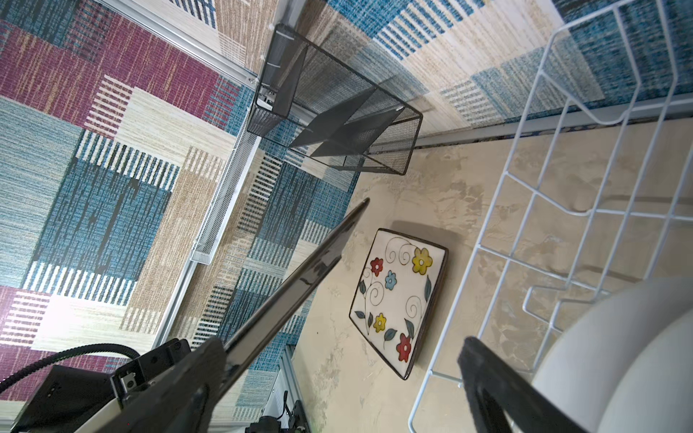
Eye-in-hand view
Q: How far back from the lens is the surface at (431,140)? Roughly is fine. Write numbers in words.
A: Five hundred eighty millimetres.
Q: Estimate the camera's range to the surface at (256,378). Roughly is fine. Write numbers in words.
A: Eight hundred ninety-two millimetres.
Q: Guess how far the surface at (288,351) is from the lens. Roughly is fine. Write numbers in words.
A: Eight hundred eighty-nine millimetres.
Q: Which has the lower depth value, the surface at (182,270) or the surface at (186,414)?
A: The surface at (186,414).
Q: Looking at this photo, what's the depth of the surface at (288,249)? Roughly is fine. Write numbers in words.
A: Eight hundred sixty-seven millimetres.
Q: is the camera less than 1800 millimetres away from the surface at (335,165)
A: Yep.
